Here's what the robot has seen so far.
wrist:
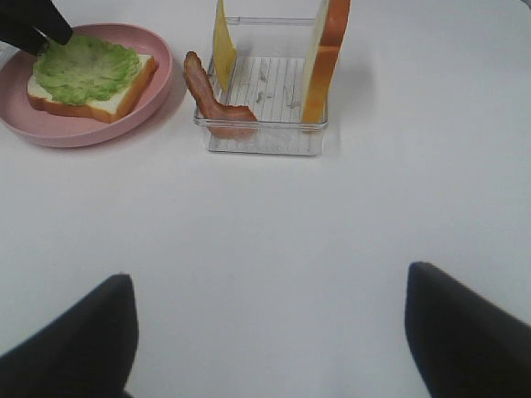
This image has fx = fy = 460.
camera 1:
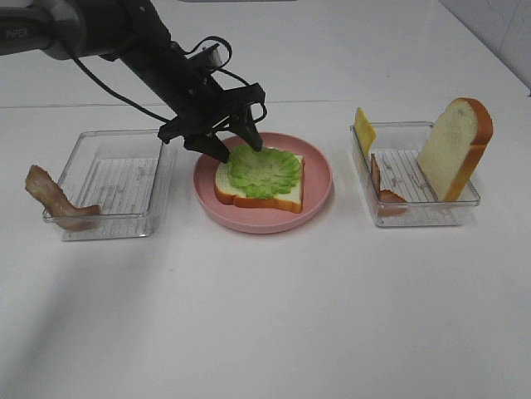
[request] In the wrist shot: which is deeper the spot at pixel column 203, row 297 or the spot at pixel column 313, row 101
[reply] The spot at pixel column 313, row 101
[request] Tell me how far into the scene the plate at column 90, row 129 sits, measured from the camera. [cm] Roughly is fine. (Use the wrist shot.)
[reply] 50 cm
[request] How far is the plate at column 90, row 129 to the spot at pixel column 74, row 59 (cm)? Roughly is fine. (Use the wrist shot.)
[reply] 11 cm
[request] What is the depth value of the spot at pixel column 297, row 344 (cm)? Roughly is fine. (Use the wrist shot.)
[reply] 36 cm
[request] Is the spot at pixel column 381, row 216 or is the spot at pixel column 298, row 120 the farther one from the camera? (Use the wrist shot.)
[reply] The spot at pixel column 298, row 120
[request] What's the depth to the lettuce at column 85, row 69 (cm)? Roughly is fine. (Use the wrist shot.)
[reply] 54 cm
